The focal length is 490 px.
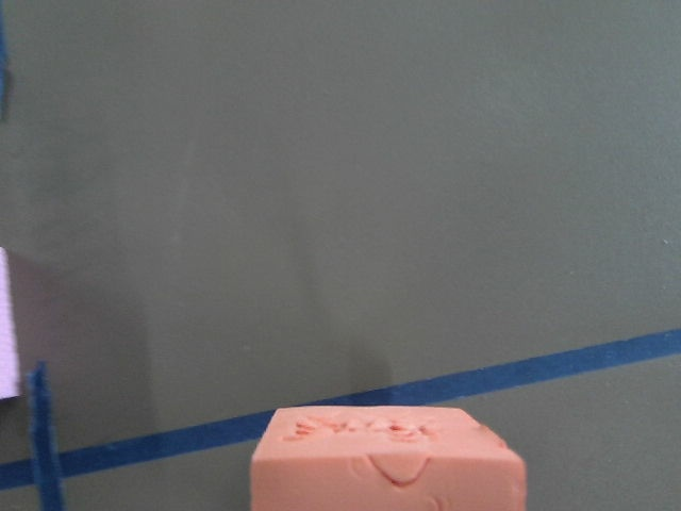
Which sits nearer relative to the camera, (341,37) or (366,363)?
(366,363)

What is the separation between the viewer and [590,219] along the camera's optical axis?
20.8cm

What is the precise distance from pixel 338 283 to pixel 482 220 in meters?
0.066

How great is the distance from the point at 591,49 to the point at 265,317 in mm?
186

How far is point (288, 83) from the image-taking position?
215 millimetres

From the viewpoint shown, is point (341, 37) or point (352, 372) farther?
point (341, 37)

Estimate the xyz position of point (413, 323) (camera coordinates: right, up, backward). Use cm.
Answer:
(2.9, -2.6, -20.0)

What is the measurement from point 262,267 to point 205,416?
0.062 m

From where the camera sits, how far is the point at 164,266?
20.2cm

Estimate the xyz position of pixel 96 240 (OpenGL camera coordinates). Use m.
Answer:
(-0.101, 0.008, -0.204)

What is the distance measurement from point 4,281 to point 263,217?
10.7cm

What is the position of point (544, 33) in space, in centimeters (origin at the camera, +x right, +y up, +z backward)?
(9.2, 10.1, -22.3)

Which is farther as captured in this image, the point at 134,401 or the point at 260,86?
the point at 260,86

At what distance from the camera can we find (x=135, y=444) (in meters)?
0.192

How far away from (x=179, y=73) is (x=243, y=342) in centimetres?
11.9

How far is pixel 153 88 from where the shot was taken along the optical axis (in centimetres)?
21.4

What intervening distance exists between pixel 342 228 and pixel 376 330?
4.4 centimetres

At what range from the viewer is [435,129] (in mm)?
213

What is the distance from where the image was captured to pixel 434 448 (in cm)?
12.3

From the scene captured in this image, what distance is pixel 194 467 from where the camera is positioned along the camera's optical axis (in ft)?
0.626

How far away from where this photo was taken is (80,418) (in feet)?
0.633
